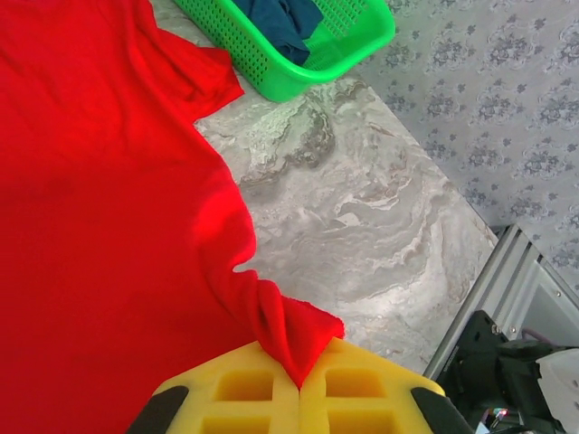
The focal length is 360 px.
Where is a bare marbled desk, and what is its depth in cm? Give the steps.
Location: (362, 217)
Edge pixels: (242, 97), (444, 333)
Size in the image = sqrt((444 - 242)**2 + (333 - 97)**2) = 311 px
Physical size ~ 41.5 cm
Distance = focal length * physical size / size in the image = 360 * 41.5 / 311 = 48.0 cm
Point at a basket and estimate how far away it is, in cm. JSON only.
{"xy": [271, 68], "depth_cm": 42.2}
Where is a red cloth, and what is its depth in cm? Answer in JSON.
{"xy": [109, 226], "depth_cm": 30.2}
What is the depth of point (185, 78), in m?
0.42
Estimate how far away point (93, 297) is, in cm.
27.4
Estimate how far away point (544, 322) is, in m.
0.57
